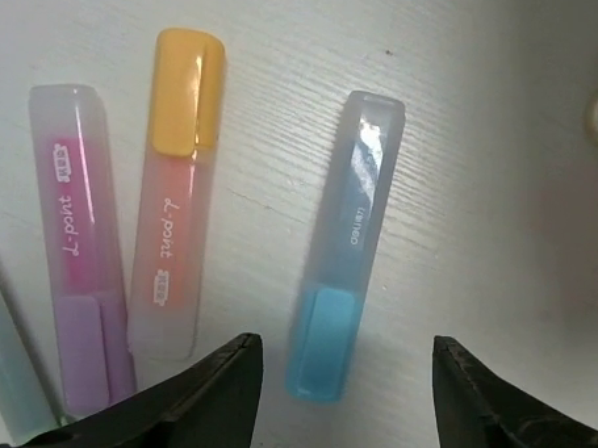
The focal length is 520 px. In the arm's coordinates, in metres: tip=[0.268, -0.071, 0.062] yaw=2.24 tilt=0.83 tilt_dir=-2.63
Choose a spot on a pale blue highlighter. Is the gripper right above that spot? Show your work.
Pale blue highlighter: at (337, 277)
Spot straight below the gripper: (331, 327)
Offset right in the picture ~ 0.002 m
Offset up in the picture ~ 0.019 m
Picture right, in the arm's axes = (cos(yaw), sin(yaw)) = (cos(2.24), sin(2.24)) = (-0.620, 0.784)
Picture up, in the arm's axes = (-sin(yaw), cos(yaw)) = (-0.784, -0.620)
Move = offset right * picture right + offset up * picture up = 0.002 * (-0.620, 0.784) + 0.019 * (-0.784, -0.620) = (-0.016, -0.010) m
Goal = tip + move = (0.268, -0.071) + (-0.016, -0.010) = (0.252, -0.081) m
Distance to move = sqrt((-0.016)**2 + (-0.010)**2) = 0.019 m
Lined up (within 0.02 m)? 0.019 < 0.02, so yes
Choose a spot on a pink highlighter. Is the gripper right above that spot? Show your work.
Pink highlighter: at (65, 111)
Spot straight below the gripper: (331, 327)
Offset right in the picture ~ -0.092 m
Offset up in the picture ~ 0.077 m
Picture right, in the arm's axes = (cos(yaw), sin(yaw)) = (cos(2.24), sin(2.24)) = (-0.620, 0.784)
Picture up, in the arm's axes = (-sin(yaw), cos(yaw)) = (-0.784, -0.620)
Move = offset right * picture right + offset up * picture up = -0.092 * (-0.620, 0.784) + 0.077 * (-0.784, -0.620) = (-0.003, -0.120) m
Goal = tip + move = (0.268, -0.071) + (-0.003, -0.120) = (0.265, -0.191) m
Distance to move = sqrt((-0.003)**2 + (-0.120)**2) = 0.120 m
Lined up (within 0.02 m)? 0.120 >= 0.02, so no
